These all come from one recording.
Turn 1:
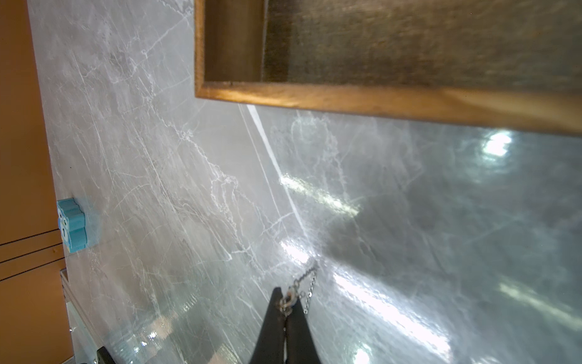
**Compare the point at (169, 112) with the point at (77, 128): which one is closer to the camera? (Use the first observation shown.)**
The point at (169, 112).

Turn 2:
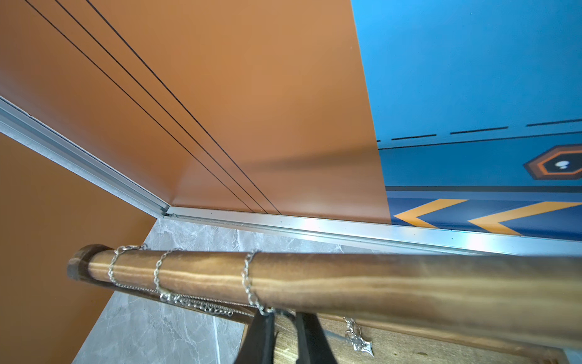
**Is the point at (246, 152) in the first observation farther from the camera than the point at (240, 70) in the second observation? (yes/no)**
No.

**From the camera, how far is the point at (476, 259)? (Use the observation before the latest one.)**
81 mm.

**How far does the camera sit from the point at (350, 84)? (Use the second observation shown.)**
171 mm.

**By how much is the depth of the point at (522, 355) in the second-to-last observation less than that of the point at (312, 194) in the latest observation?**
254 mm.

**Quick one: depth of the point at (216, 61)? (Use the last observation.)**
187 mm.

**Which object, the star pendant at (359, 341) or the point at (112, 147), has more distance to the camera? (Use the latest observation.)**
The point at (112, 147).

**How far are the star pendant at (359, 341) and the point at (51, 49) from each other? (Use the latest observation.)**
479 mm.

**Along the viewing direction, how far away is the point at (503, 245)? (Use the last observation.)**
263 mm.

